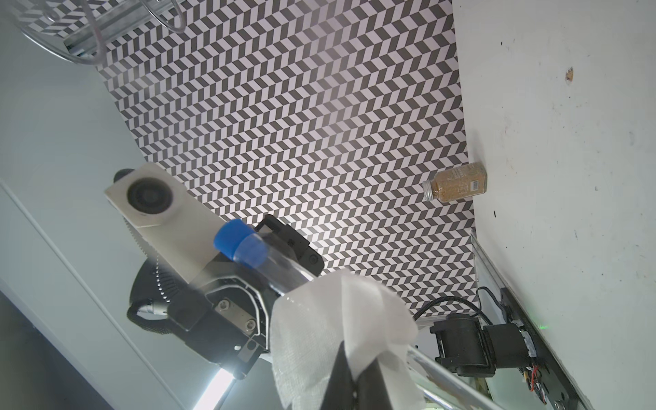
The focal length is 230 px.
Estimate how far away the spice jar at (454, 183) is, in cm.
43.1
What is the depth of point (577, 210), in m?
0.214
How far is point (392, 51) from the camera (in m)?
0.515
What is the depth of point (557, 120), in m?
0.213
